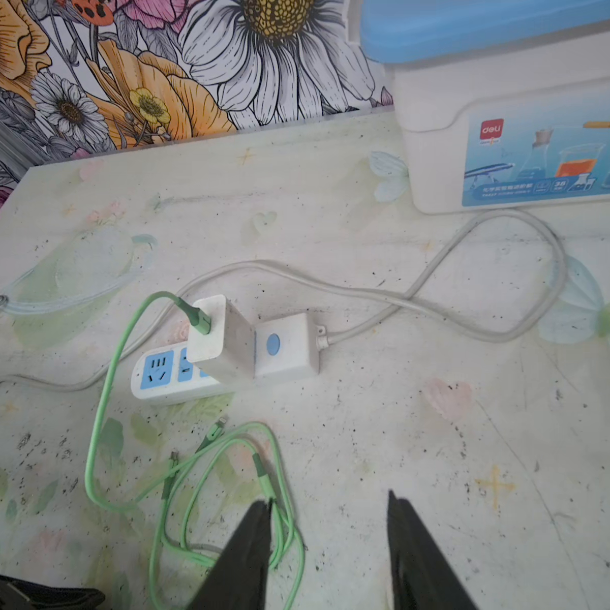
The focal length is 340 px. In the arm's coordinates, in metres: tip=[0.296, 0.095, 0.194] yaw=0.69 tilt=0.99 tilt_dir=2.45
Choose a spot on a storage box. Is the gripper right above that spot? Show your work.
Storage box: pixel (557, 100)
Going straight down, the gripper lands at: (401, 518)
Offset right in the picture ≈ 0.140 m
Offset up in the picture ≈ 0.239 m
Picture right, in the arm's axes = (cos(yaw), sin(yaw)) = (cos(0.69), sin(0.69)) = (0.771, 0.637)
Picture up, in the arm's axes = (-sin(yaw), cos(yaw)) = (-0.637, 0.771)
Move = offset right × picture right + offset up × picture up = 0.140 × (0.771, 0.637) + 0.239 × (-0.637, 0.771) = (-0.044, 0.273) m
Goal = tip + move = (0.296, 0.095) + (-0.044, 0.273) = (0.252, 0.368) m
Distance to move = √((-0.044)² + 0.273²) = 0.277 m
Lined up (within 0.02 m)? 0.277 ≥ 0.02, so no
